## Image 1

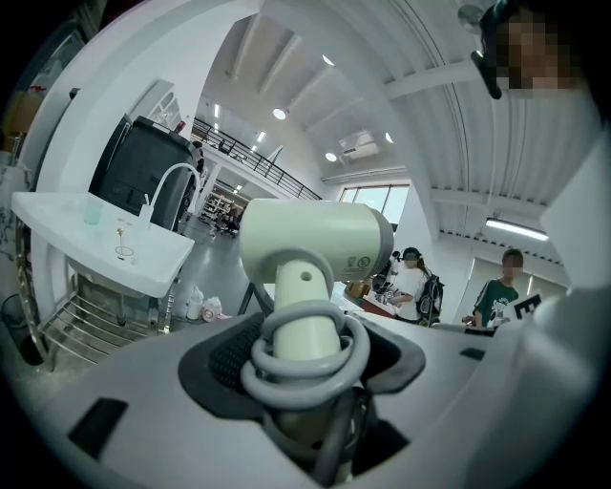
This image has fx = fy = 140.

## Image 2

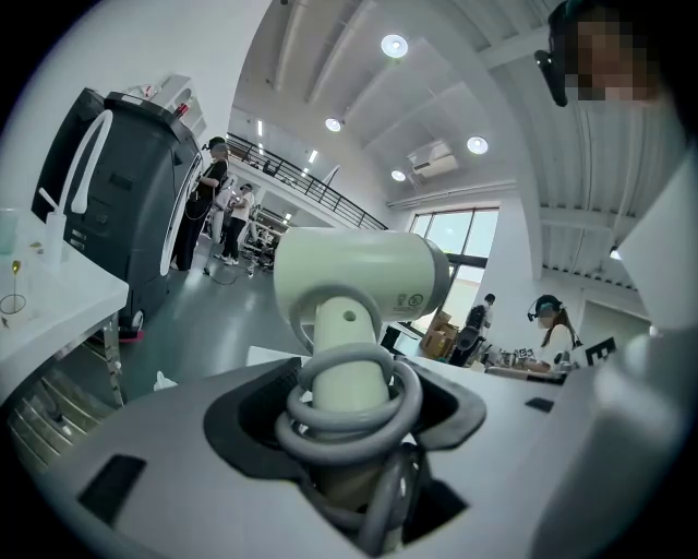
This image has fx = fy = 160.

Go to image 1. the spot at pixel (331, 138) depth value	561 cm
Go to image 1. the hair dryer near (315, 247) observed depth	10 cm
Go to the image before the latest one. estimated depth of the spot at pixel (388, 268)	301 cm
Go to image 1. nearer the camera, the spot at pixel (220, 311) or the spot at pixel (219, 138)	the spot at pixel (220, 311)
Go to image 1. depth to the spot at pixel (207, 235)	299 cm
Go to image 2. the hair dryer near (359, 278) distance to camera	10 cm
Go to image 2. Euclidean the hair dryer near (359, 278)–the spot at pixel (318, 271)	3 cm
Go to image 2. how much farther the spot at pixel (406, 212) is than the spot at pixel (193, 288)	522 cm
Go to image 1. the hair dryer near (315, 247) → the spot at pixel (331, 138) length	733 cm
